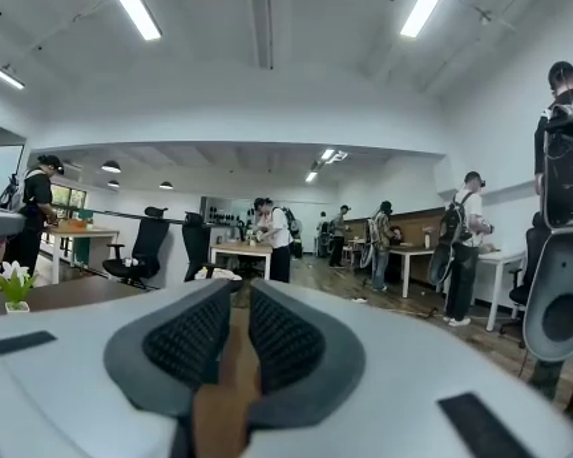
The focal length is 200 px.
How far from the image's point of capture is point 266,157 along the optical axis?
5.18 meters

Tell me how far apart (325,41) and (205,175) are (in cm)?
452.5

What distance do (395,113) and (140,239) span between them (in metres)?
3.87

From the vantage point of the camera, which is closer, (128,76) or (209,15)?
(209,15)

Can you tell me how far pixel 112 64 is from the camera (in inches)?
72.17

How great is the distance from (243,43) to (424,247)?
177.14 inches

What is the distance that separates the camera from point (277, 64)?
2.28 meters

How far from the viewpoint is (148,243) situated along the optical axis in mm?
2053

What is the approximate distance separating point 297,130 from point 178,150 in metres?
3.80

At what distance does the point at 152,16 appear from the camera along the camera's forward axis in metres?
0.87

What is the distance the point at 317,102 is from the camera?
2.42m

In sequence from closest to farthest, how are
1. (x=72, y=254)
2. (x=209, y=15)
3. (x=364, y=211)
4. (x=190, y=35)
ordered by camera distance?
(x=209, y=15)
(x=190, y=35)
(x=72, y=254)
(x=364, y=211)

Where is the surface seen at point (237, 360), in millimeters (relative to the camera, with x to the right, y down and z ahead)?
(-104, 323, 454)

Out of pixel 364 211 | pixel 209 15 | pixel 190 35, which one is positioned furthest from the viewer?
pixel 364 211

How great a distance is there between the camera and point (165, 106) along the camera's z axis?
2231mm

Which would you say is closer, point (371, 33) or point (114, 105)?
point (371, 33)

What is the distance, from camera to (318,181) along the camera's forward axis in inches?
218.58

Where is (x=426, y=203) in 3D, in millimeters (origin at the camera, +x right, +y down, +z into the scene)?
(2605, -354, 3501)

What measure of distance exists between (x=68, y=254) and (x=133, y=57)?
11.863ft

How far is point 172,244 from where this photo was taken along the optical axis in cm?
225.3

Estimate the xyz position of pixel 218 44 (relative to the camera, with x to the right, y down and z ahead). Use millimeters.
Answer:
(-847, -2548, 1922)

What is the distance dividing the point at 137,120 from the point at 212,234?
84.76 inches
